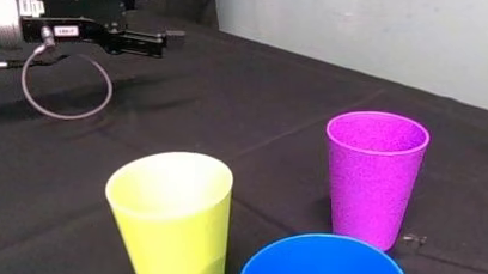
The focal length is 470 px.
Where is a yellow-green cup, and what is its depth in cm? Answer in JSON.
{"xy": [169, 198], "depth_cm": 27.1}
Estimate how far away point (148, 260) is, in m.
0.23
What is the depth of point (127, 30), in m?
0.46
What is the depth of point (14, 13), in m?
0.42
